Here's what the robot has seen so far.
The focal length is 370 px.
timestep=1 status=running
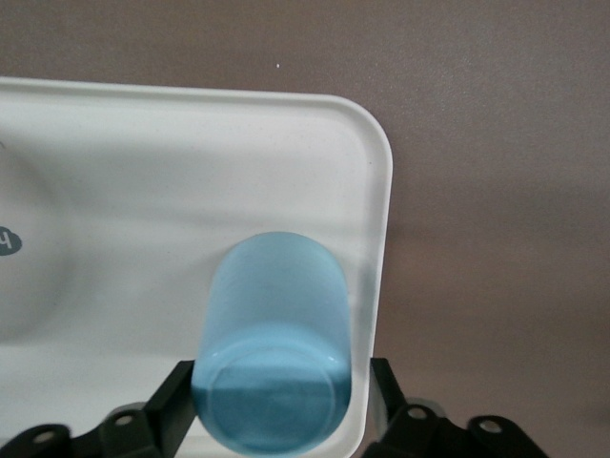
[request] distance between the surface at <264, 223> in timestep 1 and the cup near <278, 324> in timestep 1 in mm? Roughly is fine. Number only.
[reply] 79
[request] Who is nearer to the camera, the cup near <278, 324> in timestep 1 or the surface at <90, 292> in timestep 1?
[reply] cup near <278, 324> in timestep 1
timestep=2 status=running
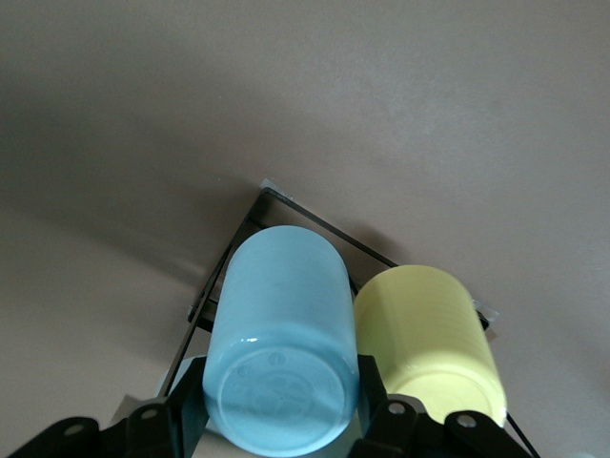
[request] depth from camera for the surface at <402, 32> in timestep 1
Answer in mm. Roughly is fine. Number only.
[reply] 174
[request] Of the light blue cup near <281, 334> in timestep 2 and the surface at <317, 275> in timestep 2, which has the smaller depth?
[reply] light blue cup near <281, 334> in timestep 2
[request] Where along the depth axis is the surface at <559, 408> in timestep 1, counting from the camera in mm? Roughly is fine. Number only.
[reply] 239
